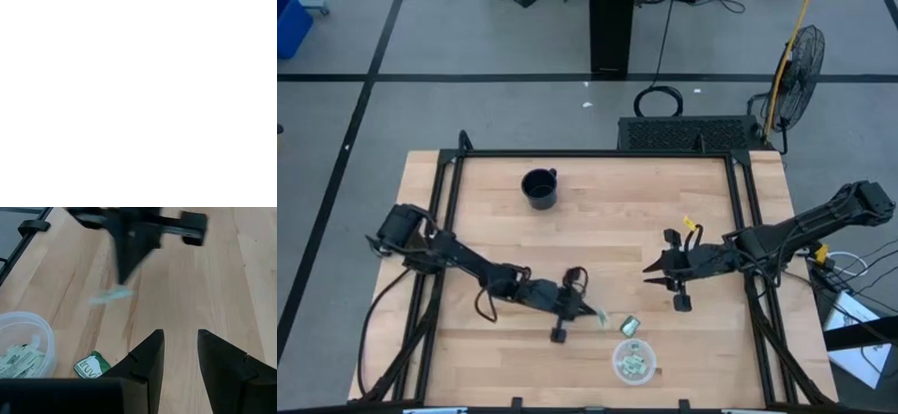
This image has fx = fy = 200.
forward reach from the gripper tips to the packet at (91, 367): 113 mm
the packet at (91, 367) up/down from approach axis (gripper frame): down 110 mm
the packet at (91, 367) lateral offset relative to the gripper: left 98 mm
